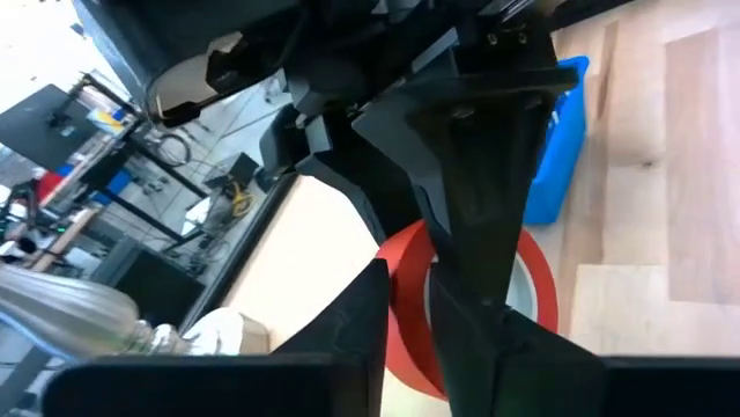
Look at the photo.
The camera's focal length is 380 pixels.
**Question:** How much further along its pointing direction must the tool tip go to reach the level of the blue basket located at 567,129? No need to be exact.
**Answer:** About 16 centimetres

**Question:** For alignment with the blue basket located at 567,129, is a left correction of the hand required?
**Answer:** No

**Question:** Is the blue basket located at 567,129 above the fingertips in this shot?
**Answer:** Yes

